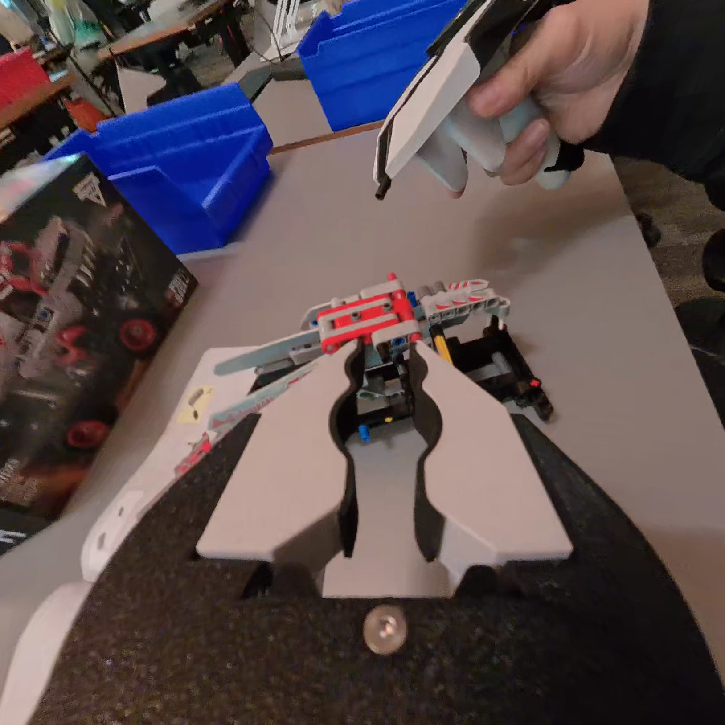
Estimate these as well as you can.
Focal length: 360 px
The grey table seen at x=563, y=325 is how far from the camera?
(A) 0.244m
(B) 0.882m
(C) 0.129m
(D) 0.464m
Answer:
A
The pin seen at x=380, y=189 is how far from the camera?
(A) 0.130m
(B) 0.264m
(C) 0.091m
(D) 0.186m
Answer:
D
The point at x=371, y=296 is how far from the camera?
(A) 0.117m
(B) 0.186m
(C) 0.046m
(D) 0.073m
Answer:
B
The point at x=71, y=176 is how far from the camera?
(A) 0.313m
(B) 0.529m
Answer:
A
The point at x=74, y=537 is how far from the camera?
(A) 0.266m
(B) 1.050m
(C) 2.088m
(D) 0.528m
Answer:
A
